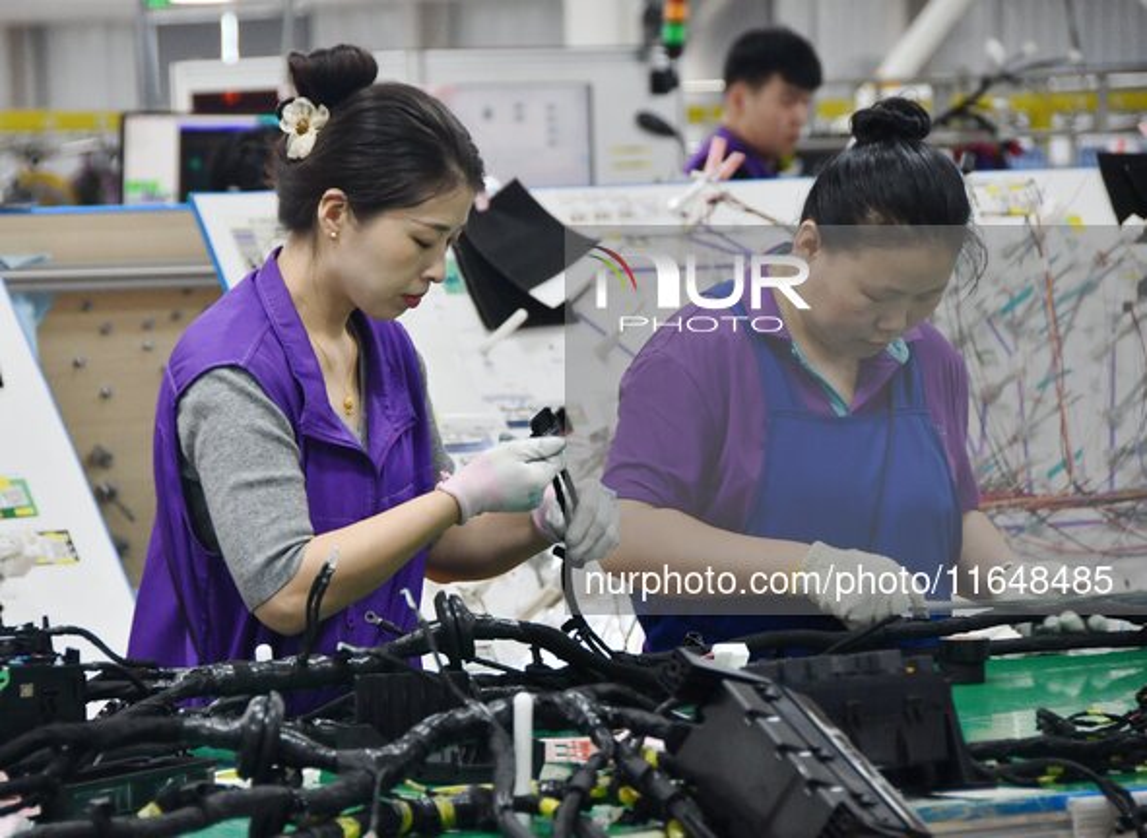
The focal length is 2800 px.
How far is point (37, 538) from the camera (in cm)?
548.2
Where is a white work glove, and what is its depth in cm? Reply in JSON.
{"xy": [1048, 598], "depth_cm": 345.9}
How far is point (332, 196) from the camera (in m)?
3.884
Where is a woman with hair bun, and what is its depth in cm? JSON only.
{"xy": [334, 402], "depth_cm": 388.3}
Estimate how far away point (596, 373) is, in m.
3.433
